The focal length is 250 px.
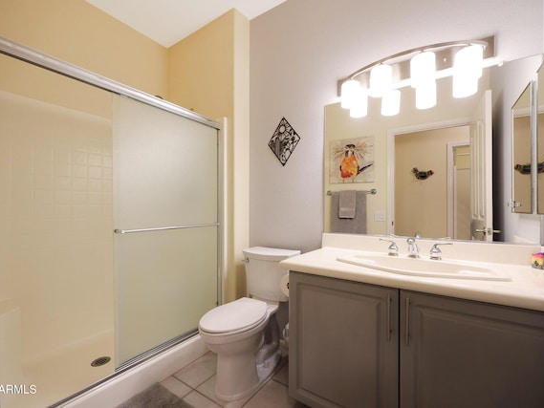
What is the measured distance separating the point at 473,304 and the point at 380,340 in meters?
0.38

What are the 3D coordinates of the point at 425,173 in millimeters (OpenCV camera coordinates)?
(887, -176, 1409)

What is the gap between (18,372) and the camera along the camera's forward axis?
150 centimetres

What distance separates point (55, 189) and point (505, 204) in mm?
2831

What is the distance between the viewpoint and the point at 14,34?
1.63 m

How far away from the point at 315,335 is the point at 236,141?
1.54 meters

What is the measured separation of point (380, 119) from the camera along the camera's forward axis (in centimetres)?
156

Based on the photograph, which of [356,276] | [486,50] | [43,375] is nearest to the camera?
[356,276]

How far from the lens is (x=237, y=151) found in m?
2.07

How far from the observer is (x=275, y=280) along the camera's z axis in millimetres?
1746

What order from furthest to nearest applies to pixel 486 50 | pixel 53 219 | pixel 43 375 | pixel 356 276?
pixel 53 219, pixel 43 375, pixel 486 50, pixel 356 276

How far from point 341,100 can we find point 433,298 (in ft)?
4.23

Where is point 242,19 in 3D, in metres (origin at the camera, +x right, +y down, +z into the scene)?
(-0.25, -1.59, 2.12)

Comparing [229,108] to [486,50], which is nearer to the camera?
[486,50]

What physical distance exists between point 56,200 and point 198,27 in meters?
1.90

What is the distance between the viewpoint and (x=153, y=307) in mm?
1662

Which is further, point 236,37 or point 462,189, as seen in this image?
point 236,37

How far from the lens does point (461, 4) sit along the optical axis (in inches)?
52.6

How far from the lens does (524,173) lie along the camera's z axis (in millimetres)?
1139

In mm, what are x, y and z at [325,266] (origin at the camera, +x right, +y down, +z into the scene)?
(254, 294, 1162)

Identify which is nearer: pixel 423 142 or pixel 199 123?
pixel 423 142

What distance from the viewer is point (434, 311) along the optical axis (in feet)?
3.00

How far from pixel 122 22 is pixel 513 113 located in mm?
2933
